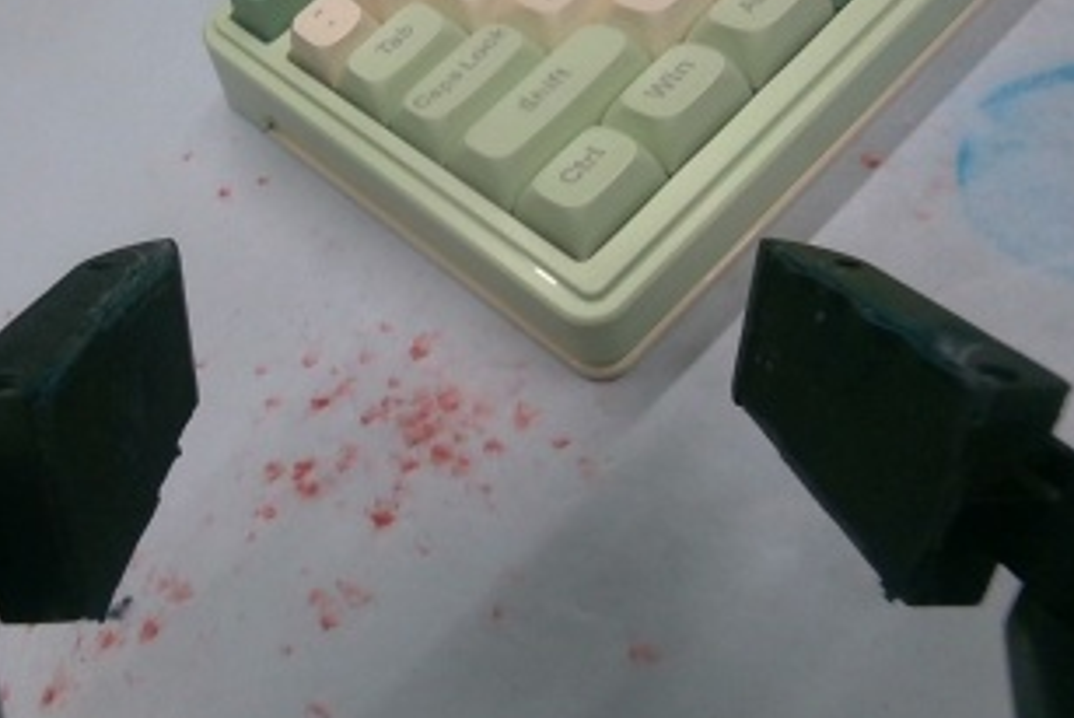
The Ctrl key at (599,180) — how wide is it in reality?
Close to 2.2 centimetres.
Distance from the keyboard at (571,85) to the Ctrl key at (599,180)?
Just about 2.3 centimetres.
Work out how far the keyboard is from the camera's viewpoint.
The camera is 14.2 centimetres from the keyboard.
